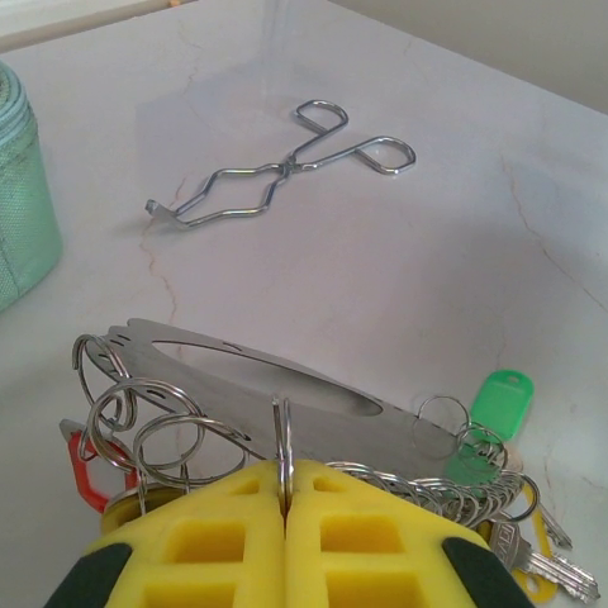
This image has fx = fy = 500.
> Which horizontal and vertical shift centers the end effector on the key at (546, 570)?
right 10.3 centimeters, down 10.6 centimeters
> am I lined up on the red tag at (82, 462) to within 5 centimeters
nope
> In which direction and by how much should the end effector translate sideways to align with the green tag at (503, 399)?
right 11.0 centimeters
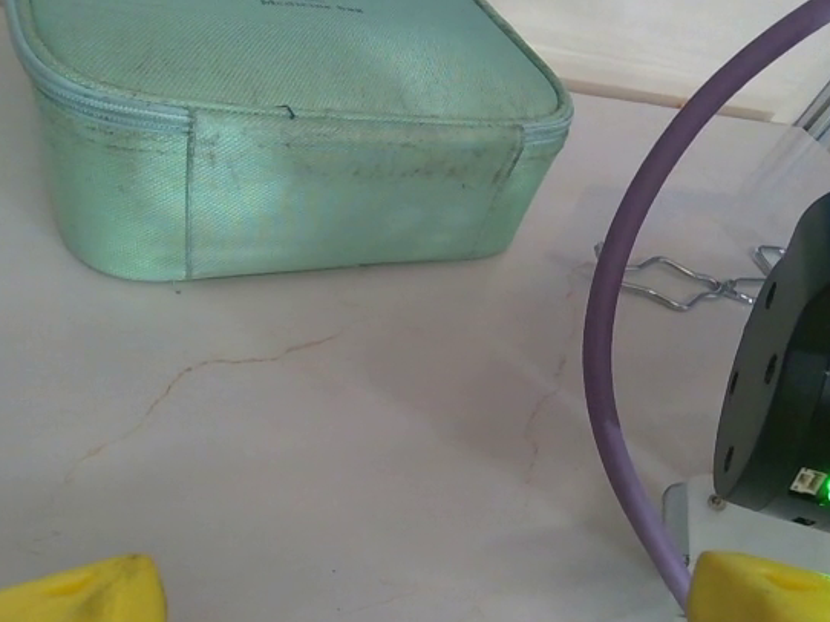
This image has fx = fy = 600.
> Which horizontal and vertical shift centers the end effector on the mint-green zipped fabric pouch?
left 5.2 centimeters, up 5.0 centimeters
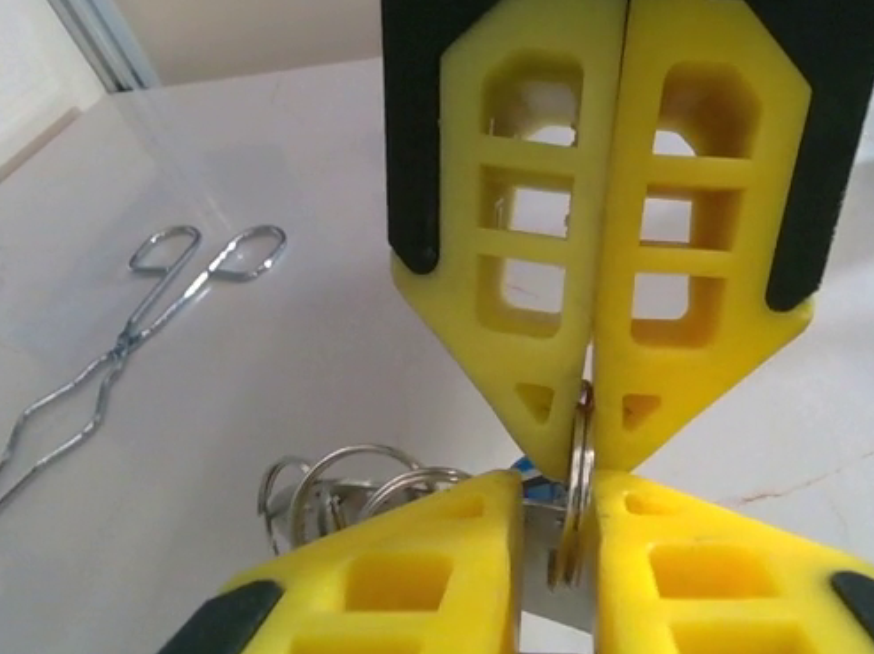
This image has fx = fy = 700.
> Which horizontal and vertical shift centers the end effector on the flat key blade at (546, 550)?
left 0.1 centimeters, down 0.6 centimeters
